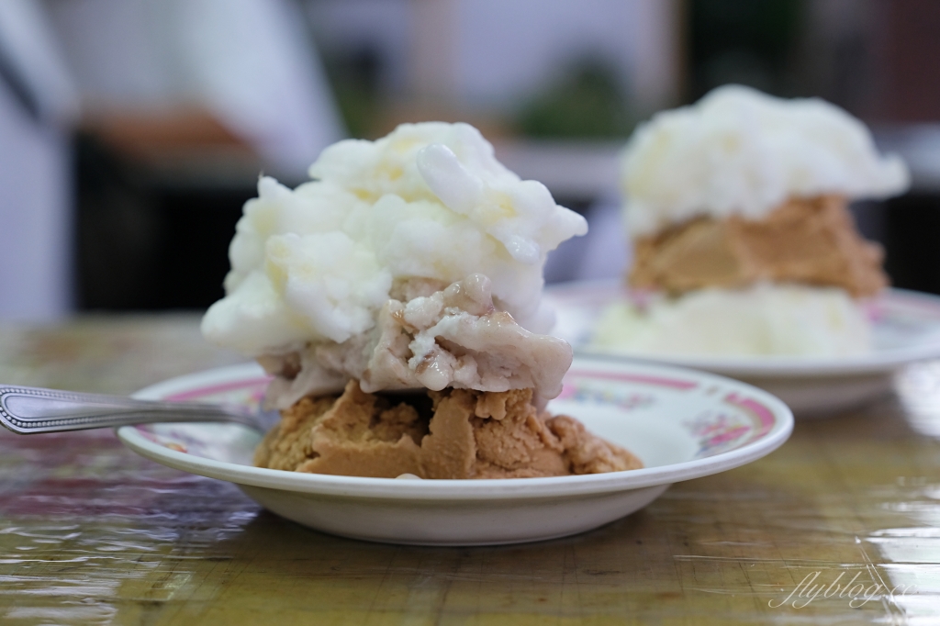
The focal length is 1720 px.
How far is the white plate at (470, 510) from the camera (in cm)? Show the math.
Edge pixels: (115, 432), (791, 415)
Real size ≈ 16.8 cm
Size in pixels = sqrt((791 - 115)^2 + (432 - 415)^2) = 676 px
Depth = focal length * real size / size in pixels = 1720 * 16.8 / 676 = 42.7 cm
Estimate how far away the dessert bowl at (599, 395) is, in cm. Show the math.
Edge pixels: (120, 441), (791, 433)
Real size ≈ 16.6 cm
Size in pixels = sqrt((791 - 120)^2 + (441 - 433)^2) = 671 px
Depth = focal length * real size / size in pixels = 1720 * 16.6 / 671 = 42.6 cm
